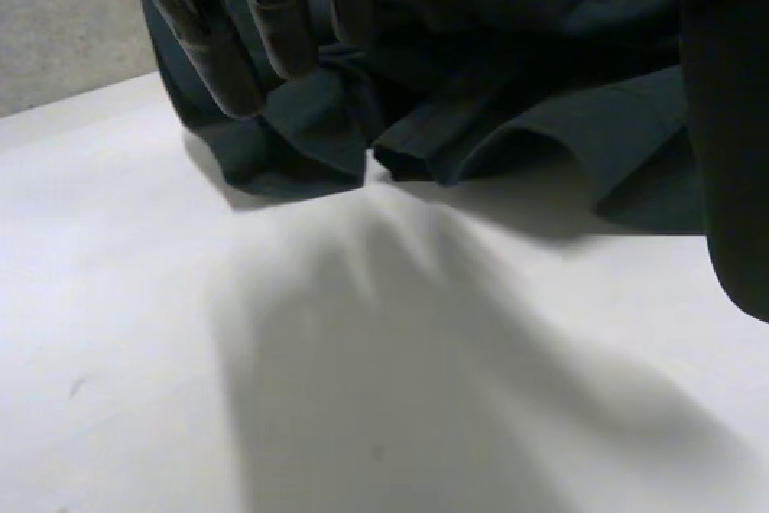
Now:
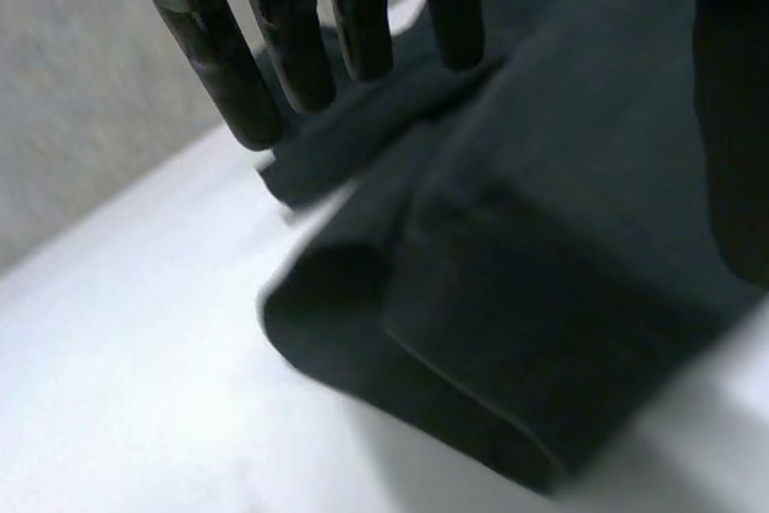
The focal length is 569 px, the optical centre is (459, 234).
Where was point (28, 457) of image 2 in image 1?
out of view
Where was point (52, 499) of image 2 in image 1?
out of view
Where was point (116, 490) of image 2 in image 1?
out of view
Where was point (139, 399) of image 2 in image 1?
out of view
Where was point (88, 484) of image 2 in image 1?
out of view
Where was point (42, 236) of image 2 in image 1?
out of view
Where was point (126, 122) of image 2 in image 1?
out of view
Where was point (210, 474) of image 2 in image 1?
out of view
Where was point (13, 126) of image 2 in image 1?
out of view
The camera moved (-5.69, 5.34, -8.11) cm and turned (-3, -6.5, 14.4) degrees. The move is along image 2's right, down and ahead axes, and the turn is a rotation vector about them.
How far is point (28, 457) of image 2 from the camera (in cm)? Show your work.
Same point in image 1: out of view, so can't triangulate
Depth ≈ 29.7 cm
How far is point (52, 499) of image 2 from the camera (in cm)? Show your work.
Same point in image 1: out of view, so can't triangulate
Depth ≈ 25.7 cm
